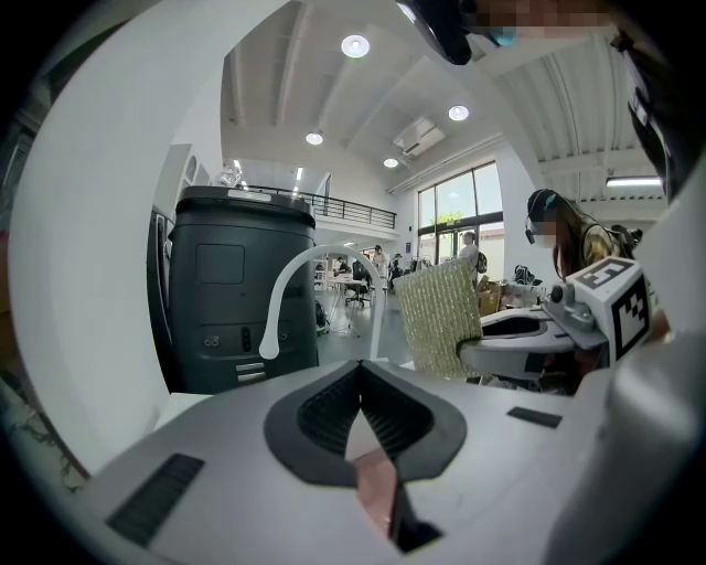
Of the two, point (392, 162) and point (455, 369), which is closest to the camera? point (455, 369)
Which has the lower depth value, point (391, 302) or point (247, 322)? point (247, 322)
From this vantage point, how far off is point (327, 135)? 15.3 feet
